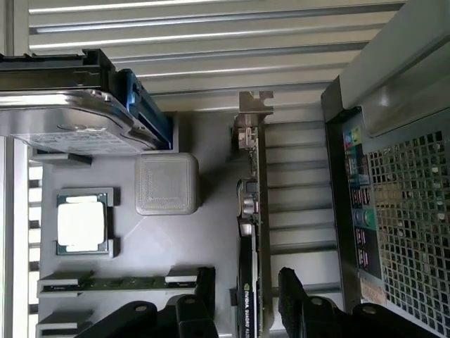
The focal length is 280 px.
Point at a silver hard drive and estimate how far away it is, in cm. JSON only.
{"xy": [63, 120], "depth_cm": 14.7}
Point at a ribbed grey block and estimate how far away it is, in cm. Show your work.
Position in the image: (166, 182)
Opposite edges: (134, 184), (199, 184)
Apparent span = 199 - 134 = 65 px
Actual span ≈ 3.0 cm
Depth = focal length × actual span / apparent span = 280 × 3.0 / 65 = 12.9 cm
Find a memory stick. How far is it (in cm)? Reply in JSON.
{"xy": [119, 282], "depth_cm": 24.3}
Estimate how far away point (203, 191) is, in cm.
26.6
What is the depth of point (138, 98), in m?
0.15
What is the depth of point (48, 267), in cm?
25.6
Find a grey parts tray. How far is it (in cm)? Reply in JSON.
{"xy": [210, 232], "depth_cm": 26.3}
